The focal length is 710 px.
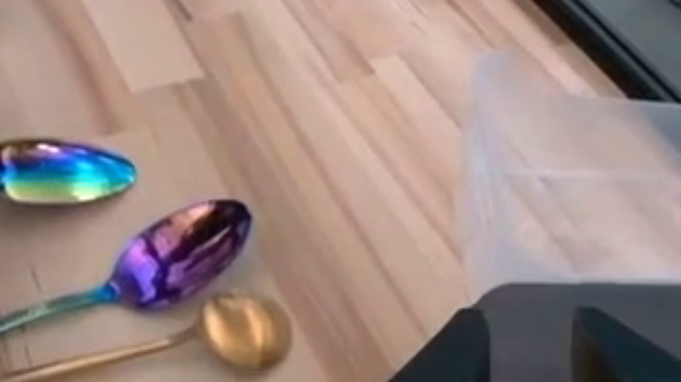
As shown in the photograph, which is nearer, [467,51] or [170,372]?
[170,372]

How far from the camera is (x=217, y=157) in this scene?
0.388 meters

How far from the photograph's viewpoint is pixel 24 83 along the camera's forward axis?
40.7 centimetres

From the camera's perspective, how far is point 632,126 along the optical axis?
1.376ft

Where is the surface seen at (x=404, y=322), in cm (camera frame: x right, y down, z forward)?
(3.1, 6.2, 33.3)

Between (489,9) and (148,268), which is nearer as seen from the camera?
(148,268)

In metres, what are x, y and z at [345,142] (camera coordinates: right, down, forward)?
(0.005, -0.027, 0.405)

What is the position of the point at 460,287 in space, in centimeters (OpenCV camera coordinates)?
(6.1, 4.9, 34.9)

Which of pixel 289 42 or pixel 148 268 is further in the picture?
pixel 289 42

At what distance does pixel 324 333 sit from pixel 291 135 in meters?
0.125

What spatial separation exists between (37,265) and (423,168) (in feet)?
0.640

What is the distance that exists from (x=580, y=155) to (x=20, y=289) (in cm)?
30.5

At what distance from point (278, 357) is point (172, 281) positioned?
2.19 inches

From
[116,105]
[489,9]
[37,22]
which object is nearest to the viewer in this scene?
[116,105]

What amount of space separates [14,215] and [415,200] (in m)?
0.190

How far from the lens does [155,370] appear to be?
12.12 inches

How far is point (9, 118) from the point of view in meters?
0.390

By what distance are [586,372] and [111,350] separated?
256 millimetres

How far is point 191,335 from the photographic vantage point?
0.319 metres

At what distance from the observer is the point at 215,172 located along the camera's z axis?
38.1cm

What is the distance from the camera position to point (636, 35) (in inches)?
78.00

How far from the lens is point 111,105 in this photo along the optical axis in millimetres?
403

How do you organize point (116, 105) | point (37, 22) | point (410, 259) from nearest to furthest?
point (410, 259)
point (116, 105)
point (37, 22)
